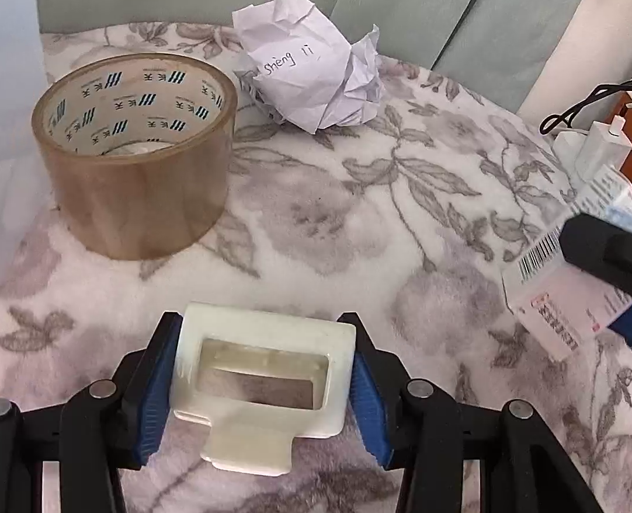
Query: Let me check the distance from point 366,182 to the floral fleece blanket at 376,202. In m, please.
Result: That's roughly 0.014 meters.
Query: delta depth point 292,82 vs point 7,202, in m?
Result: 0.059 meters more distance.
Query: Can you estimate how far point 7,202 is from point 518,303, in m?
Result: The distance is about 0.253 meters.
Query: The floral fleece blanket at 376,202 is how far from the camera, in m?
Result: It's about 0.188 meters away.
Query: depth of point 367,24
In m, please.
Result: It's roughly 0.248 meters from the lens.
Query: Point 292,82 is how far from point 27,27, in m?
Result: Close to 0.127 meters.
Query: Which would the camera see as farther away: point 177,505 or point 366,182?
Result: Point 366,182 is deeper.
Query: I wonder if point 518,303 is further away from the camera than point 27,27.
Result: Yes.
